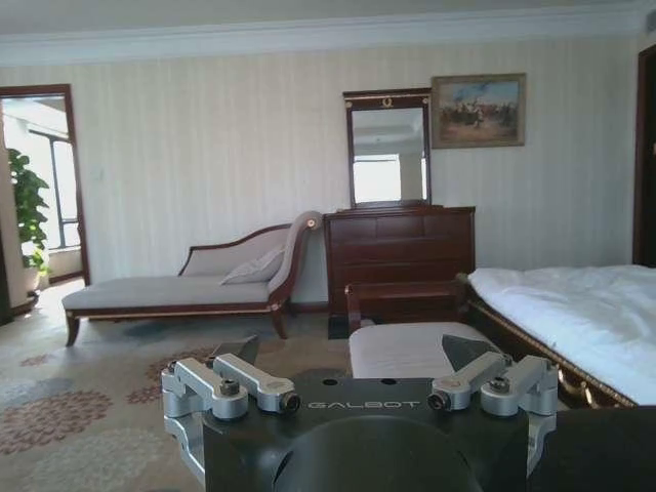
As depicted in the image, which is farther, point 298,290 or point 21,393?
point 298,290

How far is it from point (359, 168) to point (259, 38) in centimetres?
136.9

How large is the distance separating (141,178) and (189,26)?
4.362 ft

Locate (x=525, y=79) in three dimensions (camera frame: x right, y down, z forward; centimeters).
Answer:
(167.4, -146.9, 344.3)

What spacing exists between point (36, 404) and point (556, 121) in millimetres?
4177

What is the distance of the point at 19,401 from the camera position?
6.668 feet

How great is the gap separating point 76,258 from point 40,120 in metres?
1.896

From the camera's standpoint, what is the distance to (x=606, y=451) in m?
0.426

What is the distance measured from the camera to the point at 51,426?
1767 millimetres

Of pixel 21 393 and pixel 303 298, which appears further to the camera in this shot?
pixel 303 298

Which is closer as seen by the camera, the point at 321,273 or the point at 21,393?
the point at 21,393

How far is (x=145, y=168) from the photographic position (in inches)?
136.50

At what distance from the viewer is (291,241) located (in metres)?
2.814

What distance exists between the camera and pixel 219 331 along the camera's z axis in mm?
3088

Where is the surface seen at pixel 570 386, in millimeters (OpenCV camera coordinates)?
(571, 323, 953)

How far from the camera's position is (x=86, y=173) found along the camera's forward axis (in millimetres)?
3457

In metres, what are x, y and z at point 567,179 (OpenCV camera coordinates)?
(2.085, -0.623, 3.530)

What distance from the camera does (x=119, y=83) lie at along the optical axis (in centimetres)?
340.1

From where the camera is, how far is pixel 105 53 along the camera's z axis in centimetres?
337.5

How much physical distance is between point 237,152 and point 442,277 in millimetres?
1996

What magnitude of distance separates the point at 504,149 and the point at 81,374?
357.3 cm
